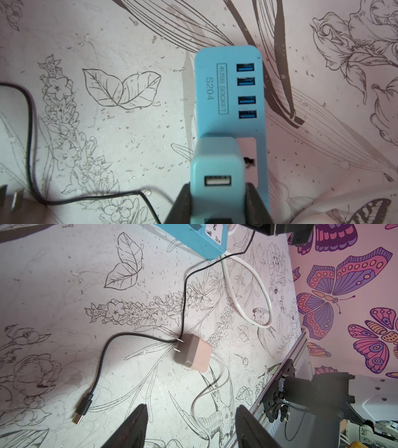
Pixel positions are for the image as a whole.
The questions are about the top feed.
forward distance from the gripper tips along the approach axis to the blue power strip located at (x=229, y=95) ... 51 mm
sideways move to the blue power strip located at (x=229, y=95) ... Right 7 mm
offset from gripper axis to the blue adapter located at (x=217, y=165) ... Left 1 mm and up 22 mm
